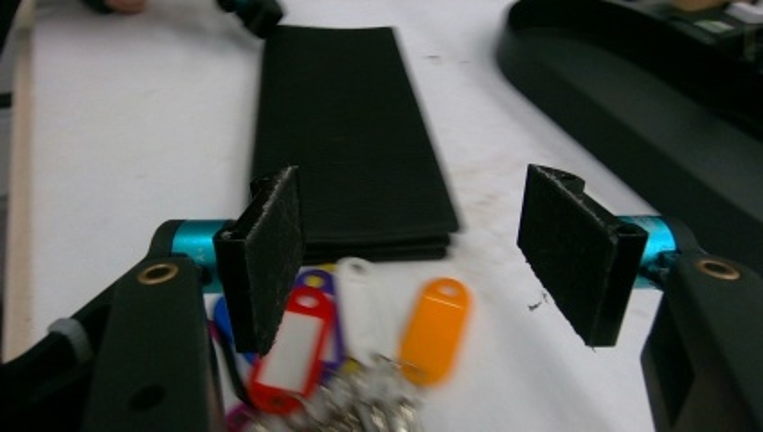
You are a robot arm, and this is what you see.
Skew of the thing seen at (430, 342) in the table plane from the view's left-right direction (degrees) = 69 degrees
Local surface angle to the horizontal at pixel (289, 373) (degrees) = 7 degrees
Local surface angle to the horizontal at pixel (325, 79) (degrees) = 2 degrees
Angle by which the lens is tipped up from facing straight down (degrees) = 40 degrees
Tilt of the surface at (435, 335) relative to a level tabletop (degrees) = 2 degrees
